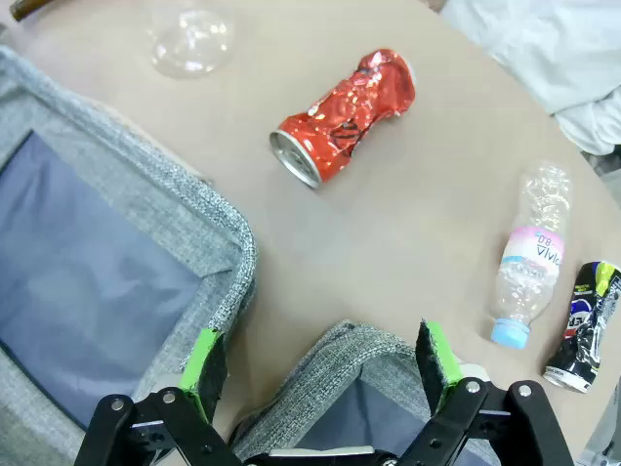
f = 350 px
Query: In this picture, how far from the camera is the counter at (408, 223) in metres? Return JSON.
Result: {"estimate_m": 0.280}
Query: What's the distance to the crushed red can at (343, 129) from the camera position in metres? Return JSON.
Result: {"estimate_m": 0.238}
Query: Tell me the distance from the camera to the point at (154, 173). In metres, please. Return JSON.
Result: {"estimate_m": 0.173}
